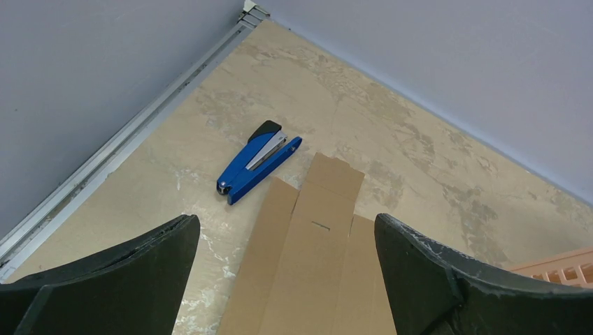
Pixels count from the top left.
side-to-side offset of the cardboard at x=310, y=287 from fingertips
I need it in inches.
Right by 0.8 inches.
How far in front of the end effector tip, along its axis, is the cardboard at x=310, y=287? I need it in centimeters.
About 6.8 centimeters.
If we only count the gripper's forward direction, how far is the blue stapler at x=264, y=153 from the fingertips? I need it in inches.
About 9.2 inches.
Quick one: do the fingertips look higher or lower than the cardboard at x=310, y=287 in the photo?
Higher.
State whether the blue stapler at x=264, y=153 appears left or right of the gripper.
Left.
